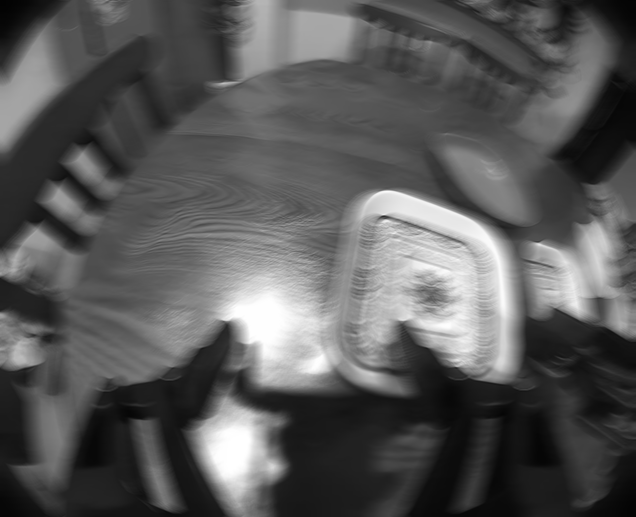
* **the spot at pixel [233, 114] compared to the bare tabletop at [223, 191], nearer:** the bare tabletop at [223, 191]
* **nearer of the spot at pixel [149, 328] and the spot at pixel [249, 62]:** the spot at pixel [149, 328]
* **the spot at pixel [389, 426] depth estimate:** 0.124 metres
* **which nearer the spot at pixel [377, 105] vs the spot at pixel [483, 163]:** the spot at pixel [483, 163]
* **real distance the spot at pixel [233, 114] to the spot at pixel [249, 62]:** 1.045 metres
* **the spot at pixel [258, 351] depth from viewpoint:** 0.139 metres
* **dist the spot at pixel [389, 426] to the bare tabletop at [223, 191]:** 0.219 metres
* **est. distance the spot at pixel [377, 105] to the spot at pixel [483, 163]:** 0.167 metres
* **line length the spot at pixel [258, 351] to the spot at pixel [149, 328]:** 0.082 metres
